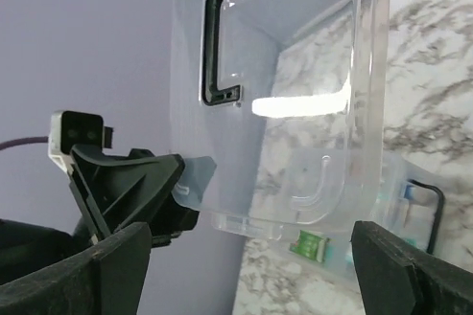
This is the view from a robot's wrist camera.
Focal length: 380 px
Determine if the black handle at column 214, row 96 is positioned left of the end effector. yep
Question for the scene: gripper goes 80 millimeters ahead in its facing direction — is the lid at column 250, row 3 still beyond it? yep
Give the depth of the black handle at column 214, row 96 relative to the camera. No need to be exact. 242 millimeters
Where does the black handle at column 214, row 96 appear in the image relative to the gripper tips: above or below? above
